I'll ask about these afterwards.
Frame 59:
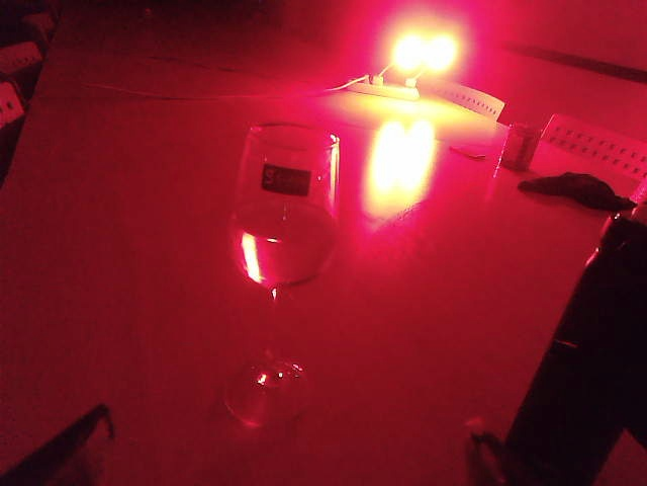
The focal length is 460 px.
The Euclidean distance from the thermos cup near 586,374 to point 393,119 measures 121 centimetres.
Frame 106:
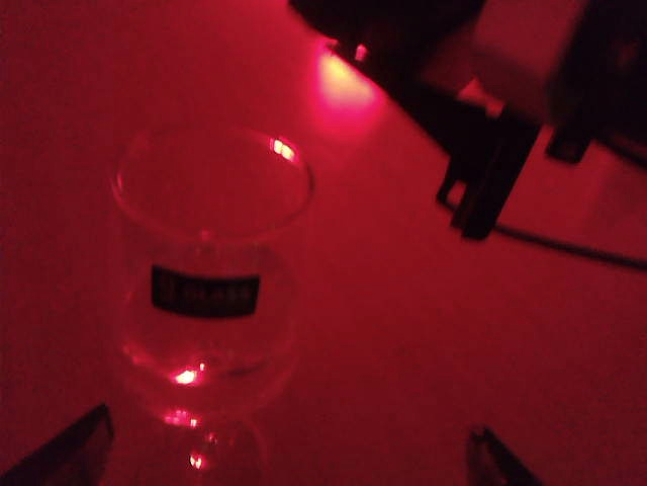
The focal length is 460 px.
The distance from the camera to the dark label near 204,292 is 12 centimetres.
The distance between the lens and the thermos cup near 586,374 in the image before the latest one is 29 centimetres.
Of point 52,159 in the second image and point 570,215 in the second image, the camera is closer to point 52,159 in the second image.
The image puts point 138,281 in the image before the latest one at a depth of 52 centimetres.
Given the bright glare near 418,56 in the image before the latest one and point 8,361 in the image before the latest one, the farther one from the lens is the bright glare near 418,56 in the image before the latest one.
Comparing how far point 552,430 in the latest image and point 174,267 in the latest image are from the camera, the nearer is point 174,267 in the latest image.
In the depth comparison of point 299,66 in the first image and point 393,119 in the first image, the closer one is point 393,119 in the first image.
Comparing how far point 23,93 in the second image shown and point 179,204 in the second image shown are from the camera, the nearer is point 179,204 in the second image shown.
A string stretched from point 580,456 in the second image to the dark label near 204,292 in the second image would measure 34 centimetres.
